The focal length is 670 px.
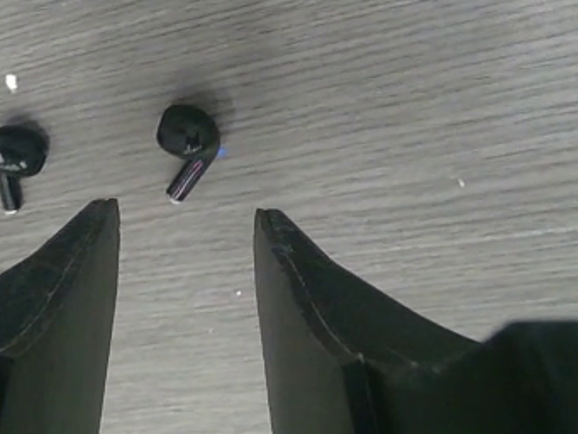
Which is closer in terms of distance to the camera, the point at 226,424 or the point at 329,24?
the point at 329,24

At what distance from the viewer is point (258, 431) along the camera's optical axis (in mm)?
242

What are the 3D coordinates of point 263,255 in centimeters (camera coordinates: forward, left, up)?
(13.2, 0.5, -0.7)

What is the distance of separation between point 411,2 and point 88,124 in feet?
0.318

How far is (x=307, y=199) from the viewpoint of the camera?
19.7 centimetres

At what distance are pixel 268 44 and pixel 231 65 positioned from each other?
0.039 ft

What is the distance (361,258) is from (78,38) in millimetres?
105

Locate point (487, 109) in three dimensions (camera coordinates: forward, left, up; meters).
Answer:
(0.181, -0.052, 0.029)

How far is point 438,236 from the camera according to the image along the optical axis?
19.9 cm

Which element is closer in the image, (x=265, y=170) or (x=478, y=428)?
(x=478, y=428)

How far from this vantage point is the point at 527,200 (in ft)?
0.630

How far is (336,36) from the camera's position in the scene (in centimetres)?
17.4

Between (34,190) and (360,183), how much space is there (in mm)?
101

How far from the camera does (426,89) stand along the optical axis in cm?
17.9

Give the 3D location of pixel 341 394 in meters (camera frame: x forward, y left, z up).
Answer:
(0.068, -0.005, -0.017)

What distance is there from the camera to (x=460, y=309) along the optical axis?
210 millimetres

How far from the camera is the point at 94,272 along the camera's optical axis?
0.118 m

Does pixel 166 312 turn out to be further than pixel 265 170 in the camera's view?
Yes

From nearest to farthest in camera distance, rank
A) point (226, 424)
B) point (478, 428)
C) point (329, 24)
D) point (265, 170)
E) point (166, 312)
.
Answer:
1. point (478, 428)
2. point (329, 24)
3. point (265, 170)
4. point (166, 312)
5. point (226, 424)

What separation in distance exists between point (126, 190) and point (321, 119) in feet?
0.209

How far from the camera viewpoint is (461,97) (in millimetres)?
180

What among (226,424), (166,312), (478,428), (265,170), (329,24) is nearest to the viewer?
(478,428)

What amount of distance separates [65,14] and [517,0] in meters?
0.119
